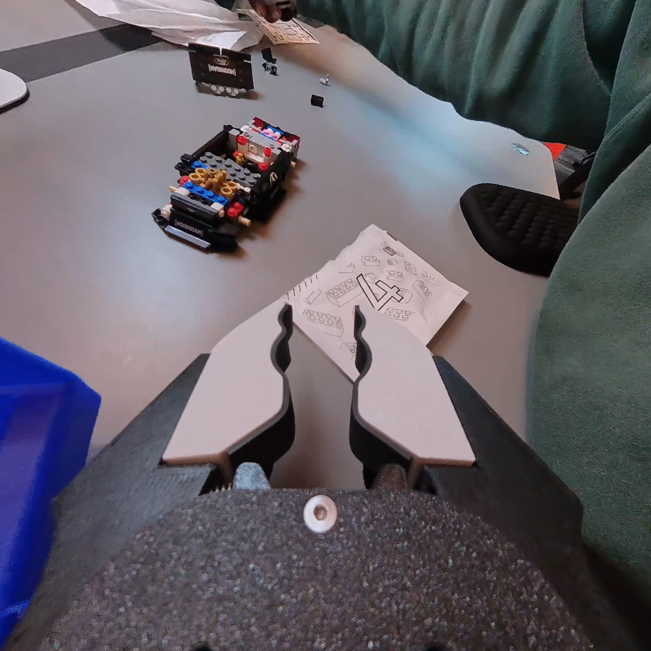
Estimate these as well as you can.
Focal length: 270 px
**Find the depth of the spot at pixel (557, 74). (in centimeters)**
Approx. 25.7 centimeters

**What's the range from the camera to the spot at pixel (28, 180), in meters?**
Approx. 0.191 meters

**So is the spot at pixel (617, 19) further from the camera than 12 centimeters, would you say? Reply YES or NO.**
YES

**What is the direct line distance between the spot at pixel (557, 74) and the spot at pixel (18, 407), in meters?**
Approx. 0.446 meters

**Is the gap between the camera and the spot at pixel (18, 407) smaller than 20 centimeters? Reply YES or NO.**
YES

